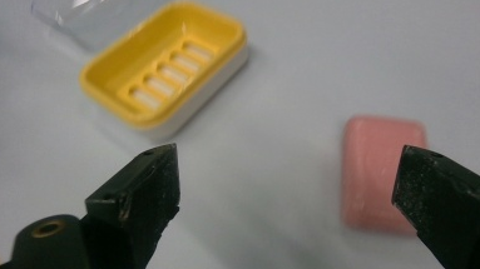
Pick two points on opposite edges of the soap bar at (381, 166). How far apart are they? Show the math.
Real size ≈ 7.6 cm
Endpoints: (373, 230), (388, 118)
Apparent size = √((388 − 373)² + (230 − 118)²) = 113 px
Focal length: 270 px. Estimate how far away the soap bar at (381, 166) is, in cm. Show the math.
Distance from the camera = focal length × real size / apparent size = 270 × 7.6 / 113 = 18.2 cm
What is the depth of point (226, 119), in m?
0.233
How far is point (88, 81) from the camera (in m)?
0.219
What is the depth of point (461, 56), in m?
0.254
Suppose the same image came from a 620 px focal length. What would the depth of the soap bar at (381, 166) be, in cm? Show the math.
Distance from the camera = focal length × real size / apparent size = 620 × 7.6 / 113 = 41.7 cm
